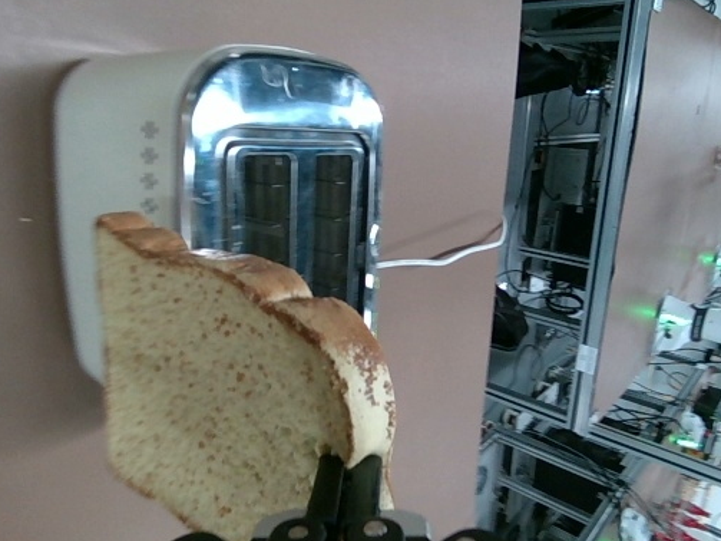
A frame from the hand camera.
The picture puts the toaster at (283, 194) at a depth of 32.2 centimetres.
The picture puts point (106, 197) at a depth of 33.2 centimetres.
The picture puts the bread at (225, 380) at a depth of 17.1 centimetres.
The picture puts point (688, 118) at a depth of 168.2 centimetres.
The picture puts point (109, 418) at a depth of 21.2 centimetres.
